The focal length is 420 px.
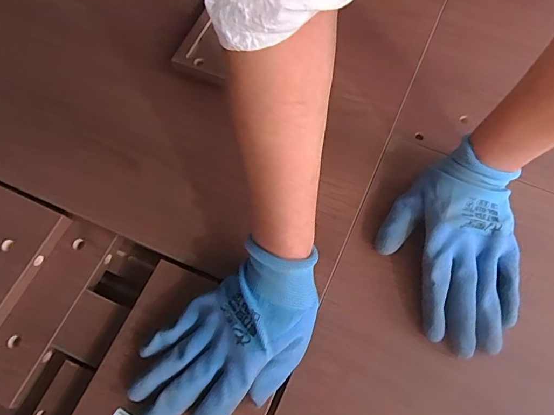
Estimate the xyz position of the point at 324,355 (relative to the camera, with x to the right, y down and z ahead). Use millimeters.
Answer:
(45, 137, 389)

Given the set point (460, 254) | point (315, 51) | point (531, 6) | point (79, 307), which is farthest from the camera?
point (531, 6)

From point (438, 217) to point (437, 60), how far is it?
22.9 cm

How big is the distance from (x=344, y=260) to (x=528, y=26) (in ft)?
1.263

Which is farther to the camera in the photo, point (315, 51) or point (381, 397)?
point (381, 397)

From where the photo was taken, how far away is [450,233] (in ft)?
1.237

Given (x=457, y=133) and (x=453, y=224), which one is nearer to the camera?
(x=453, y=224)

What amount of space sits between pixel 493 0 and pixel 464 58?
10.8 centimetres

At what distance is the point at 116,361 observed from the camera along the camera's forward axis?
0.387m

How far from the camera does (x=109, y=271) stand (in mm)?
462

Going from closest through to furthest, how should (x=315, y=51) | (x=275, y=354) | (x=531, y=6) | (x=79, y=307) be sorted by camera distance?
(x=315, y=51) → (x=275, y=354) → (x=79, y=307) → (x=531, y=6)

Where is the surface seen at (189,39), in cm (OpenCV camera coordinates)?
(-10.1, -19.7, 50.1)

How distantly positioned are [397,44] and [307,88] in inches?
10.35

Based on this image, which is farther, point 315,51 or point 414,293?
point 414,293

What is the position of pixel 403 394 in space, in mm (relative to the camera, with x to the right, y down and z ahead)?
(120, 177, 394)

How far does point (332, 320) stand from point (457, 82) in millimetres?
316

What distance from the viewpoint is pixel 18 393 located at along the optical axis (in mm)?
406

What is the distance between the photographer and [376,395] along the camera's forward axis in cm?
38.9

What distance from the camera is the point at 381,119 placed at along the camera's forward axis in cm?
47.1

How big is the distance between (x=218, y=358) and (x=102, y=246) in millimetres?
192

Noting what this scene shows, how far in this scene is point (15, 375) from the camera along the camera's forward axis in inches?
16.23

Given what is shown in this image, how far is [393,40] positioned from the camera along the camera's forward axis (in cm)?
50.4

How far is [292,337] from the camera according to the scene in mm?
342
